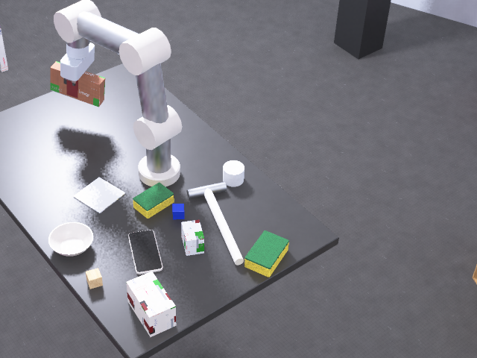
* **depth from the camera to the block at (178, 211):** 2.3 metres
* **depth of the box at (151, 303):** 2.0 metres
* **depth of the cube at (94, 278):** 2.1 metres
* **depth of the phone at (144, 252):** 2.2 metres
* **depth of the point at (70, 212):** 2.3 metres
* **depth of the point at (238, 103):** 4.2 metres
